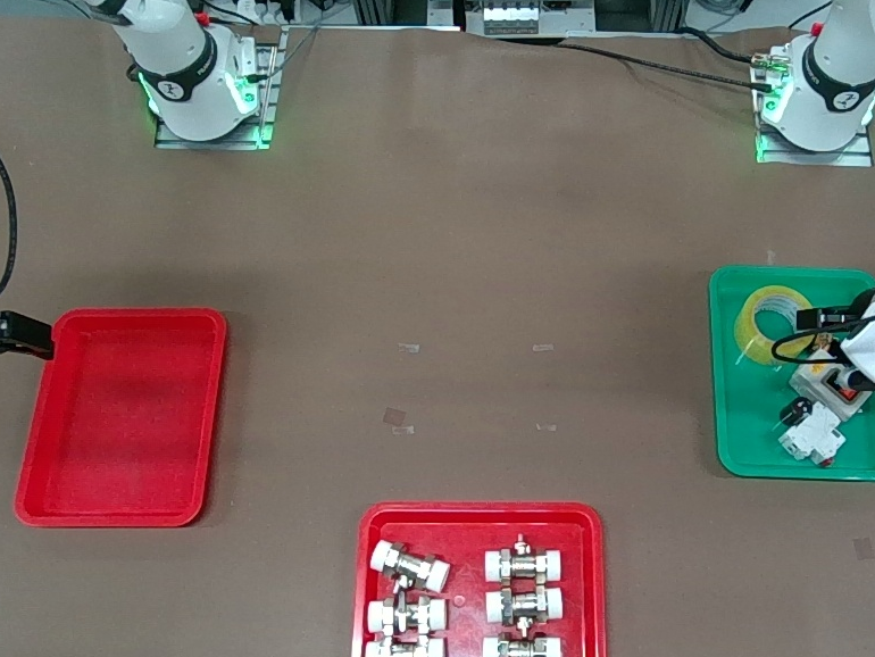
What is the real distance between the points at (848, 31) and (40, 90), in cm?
133.0
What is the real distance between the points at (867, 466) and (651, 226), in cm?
49.6
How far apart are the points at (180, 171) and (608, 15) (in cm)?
166.2
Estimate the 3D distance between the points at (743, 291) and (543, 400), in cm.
36.4
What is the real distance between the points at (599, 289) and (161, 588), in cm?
78.0
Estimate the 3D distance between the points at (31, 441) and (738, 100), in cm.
126.1
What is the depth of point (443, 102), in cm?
128.7
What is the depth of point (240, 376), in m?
1.133
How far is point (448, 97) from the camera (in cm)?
128.8
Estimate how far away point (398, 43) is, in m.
1.336
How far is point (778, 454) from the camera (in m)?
1.086
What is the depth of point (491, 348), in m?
1.148
